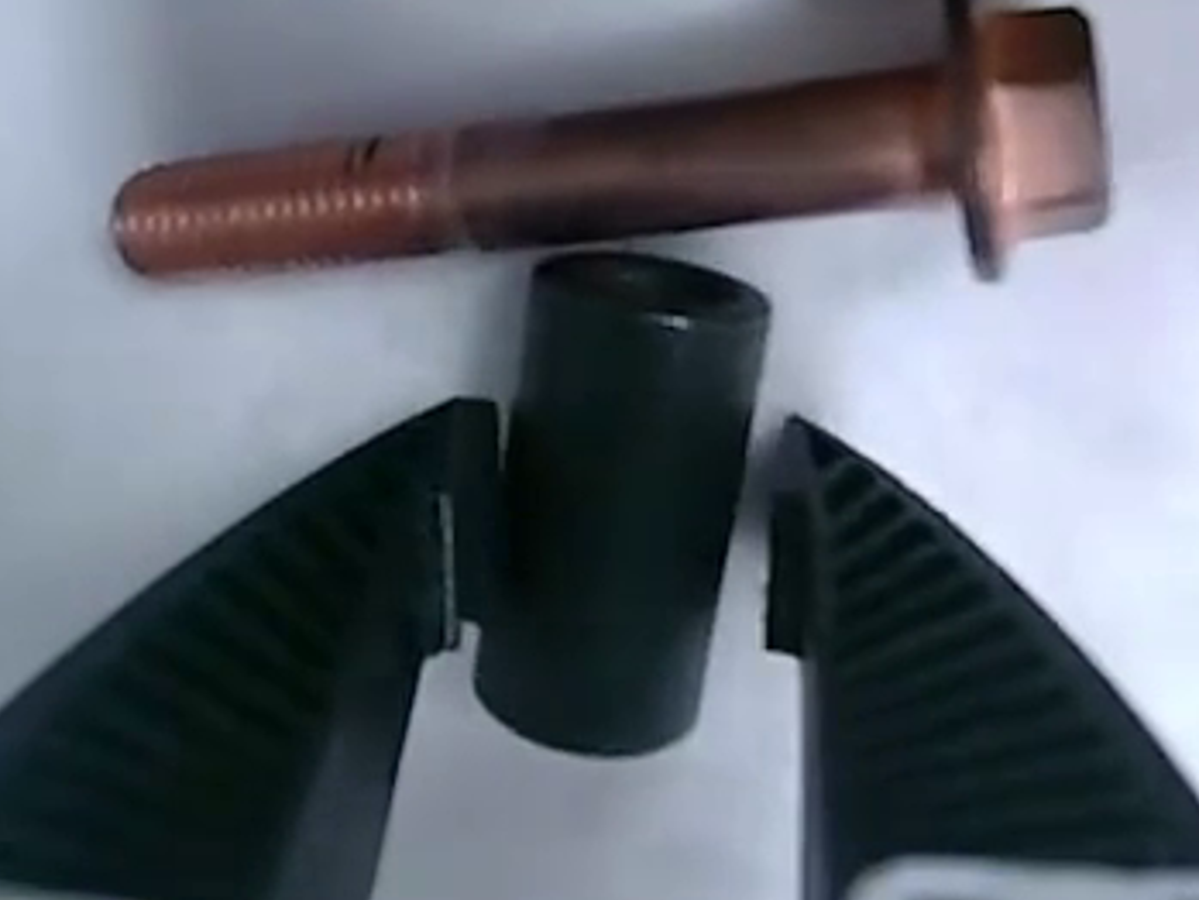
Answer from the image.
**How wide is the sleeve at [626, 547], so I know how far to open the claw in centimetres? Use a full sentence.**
To grasp the sleeve at [626, 547], the gripper must open about 1.8 cm.

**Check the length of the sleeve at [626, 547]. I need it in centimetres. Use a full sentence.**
Lengthwise, the sleeve at [626, 547] comes in at around 3.9 cm.

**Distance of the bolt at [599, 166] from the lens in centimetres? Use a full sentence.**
From where the picture was taken, the bolt at [599, 166] is about 10.8 cm away.

